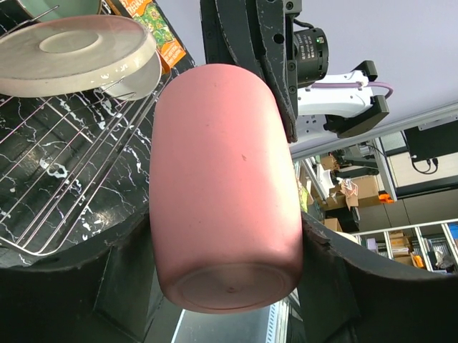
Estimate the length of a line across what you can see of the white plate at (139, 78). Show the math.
Physical size ~ 9.8 cm
Edge pixels: (115, 97), (161, 68)
Size in pixels = sqrt((161 - 115)**2 + (97 - 68)**2) = 54 px
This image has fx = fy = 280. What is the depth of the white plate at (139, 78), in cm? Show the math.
Depth = focal length * physical size / size in pixels = 280 * 9.8 / 54 = 50.8 cm
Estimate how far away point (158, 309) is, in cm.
49.3
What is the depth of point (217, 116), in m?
0.120
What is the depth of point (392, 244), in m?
3.850
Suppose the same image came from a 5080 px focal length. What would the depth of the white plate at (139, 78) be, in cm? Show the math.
Depth = focal length * physical size / size in pixels = 5080 * 9.8 / 54 = 921.9 cm
